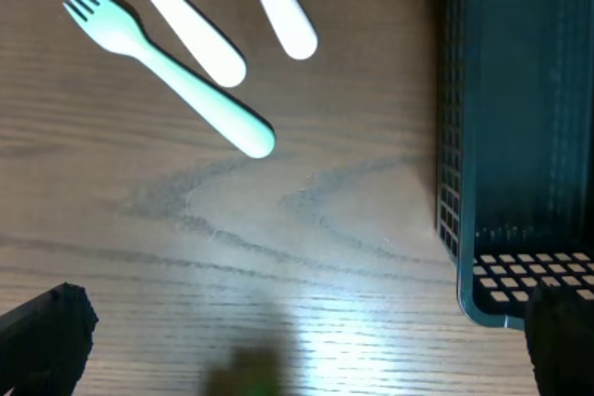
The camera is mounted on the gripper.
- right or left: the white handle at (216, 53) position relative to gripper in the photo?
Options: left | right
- left
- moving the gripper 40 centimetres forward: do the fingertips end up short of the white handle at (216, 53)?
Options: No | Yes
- No
